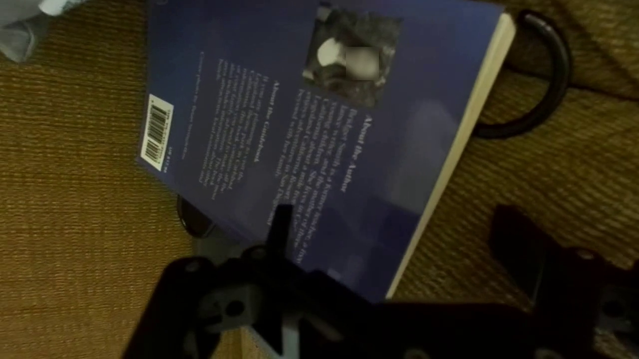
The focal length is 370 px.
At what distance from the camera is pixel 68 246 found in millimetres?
315

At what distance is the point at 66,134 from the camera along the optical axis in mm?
271

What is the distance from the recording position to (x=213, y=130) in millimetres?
238

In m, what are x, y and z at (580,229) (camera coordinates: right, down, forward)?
(0.097, 0.018, 0.137)

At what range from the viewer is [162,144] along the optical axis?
0.892 ft

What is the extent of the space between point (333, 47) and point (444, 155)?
0.077 m

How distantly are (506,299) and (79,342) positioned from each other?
0.414 meters

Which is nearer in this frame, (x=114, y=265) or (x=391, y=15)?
(x=391, y=15)

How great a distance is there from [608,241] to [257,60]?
0.184 metres

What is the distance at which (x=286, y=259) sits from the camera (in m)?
0.115

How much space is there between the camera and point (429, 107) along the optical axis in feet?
0.514

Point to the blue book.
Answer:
(319,125)

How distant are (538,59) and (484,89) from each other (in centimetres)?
3.5

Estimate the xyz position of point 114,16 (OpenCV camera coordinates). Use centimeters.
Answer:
(-14.2, -11.3, 25.1)

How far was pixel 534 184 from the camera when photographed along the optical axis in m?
0.148

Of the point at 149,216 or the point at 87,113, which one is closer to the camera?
the point at 87,113

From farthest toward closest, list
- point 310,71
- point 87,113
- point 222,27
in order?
1. point 87,113
2. point 222,27
3. point 310,71

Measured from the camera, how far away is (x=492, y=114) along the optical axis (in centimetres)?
16.3
